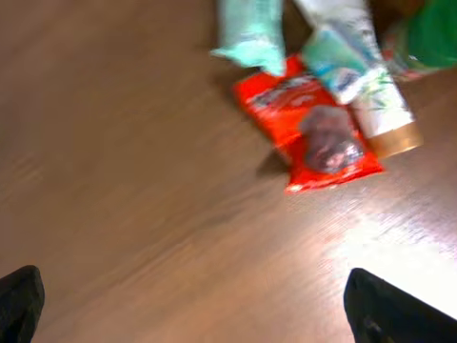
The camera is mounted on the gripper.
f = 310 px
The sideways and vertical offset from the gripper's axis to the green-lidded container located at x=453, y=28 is 240 mm to the right and 73 mm up.
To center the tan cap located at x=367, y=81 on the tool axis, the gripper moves 177 mm to the right and 24 mm up.
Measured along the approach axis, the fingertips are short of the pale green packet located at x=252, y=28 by 286 mm.
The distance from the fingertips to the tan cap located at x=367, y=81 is 308 mm.
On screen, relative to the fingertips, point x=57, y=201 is higher.
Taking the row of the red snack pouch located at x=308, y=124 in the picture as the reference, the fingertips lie below it.
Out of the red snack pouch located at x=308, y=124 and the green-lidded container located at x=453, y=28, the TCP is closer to the red snack pouch.
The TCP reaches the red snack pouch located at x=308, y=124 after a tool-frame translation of 125 mm to the right, 23 mm down and 256 mm forward.
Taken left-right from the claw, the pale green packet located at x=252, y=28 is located 62 mm to the right.
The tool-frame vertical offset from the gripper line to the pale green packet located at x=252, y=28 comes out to 73 mm up.
